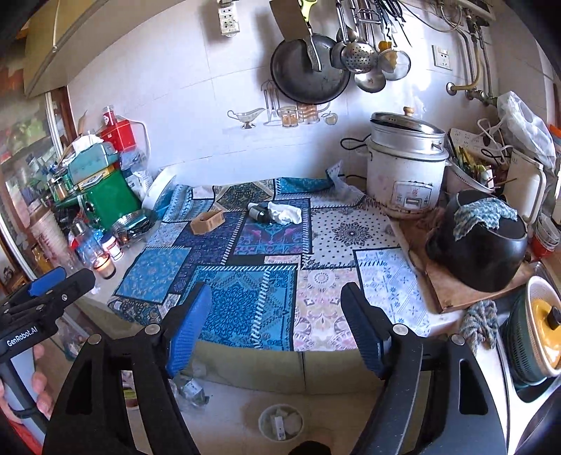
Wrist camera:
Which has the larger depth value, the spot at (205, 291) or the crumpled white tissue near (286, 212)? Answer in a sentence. I think the crumpled white tissue near (286, 212).
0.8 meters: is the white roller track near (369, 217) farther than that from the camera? I can't see the white roller track here.
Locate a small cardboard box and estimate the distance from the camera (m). (208, 221), 0.627 meters
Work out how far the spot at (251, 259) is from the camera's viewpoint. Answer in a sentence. I'd estimate 0.517 meters.
